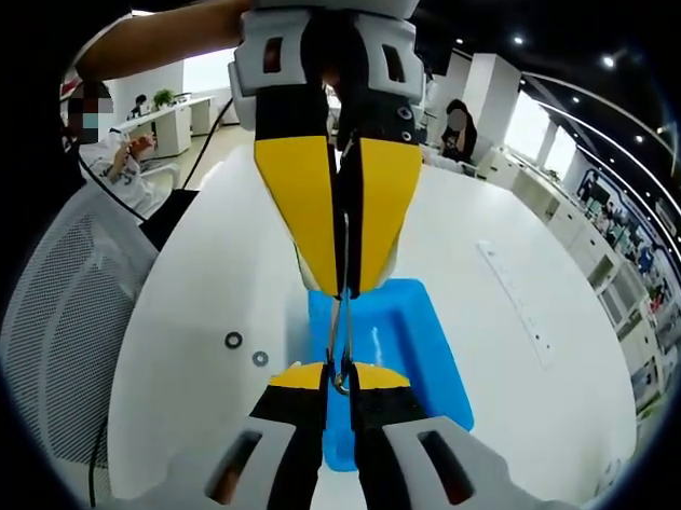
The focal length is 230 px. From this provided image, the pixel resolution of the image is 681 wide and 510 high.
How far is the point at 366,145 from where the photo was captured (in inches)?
2.54

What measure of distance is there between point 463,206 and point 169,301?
656 mm

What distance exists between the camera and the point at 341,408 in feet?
0.567

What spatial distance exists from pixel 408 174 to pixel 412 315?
0.199 meters

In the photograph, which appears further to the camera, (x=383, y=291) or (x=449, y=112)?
(x=449, y=112)

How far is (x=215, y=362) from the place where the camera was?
18.2 cm

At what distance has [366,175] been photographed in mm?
65

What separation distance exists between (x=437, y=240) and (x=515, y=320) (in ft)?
0.668

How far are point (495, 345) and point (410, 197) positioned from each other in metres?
0.296

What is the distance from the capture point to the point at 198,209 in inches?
13.96

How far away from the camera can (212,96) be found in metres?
2.792

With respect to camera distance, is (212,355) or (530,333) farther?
(530,333)

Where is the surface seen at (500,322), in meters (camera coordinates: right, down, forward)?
(0.241, 0.101, 0.273)

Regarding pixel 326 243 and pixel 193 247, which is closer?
pixel 326 243

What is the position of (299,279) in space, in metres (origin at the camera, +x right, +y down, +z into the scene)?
(-0.051, 0.031, 0.280)

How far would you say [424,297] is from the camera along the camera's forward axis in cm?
22.2

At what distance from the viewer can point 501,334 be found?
0.257 metres

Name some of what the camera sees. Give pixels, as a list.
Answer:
- thin metal tweezers (342,320)
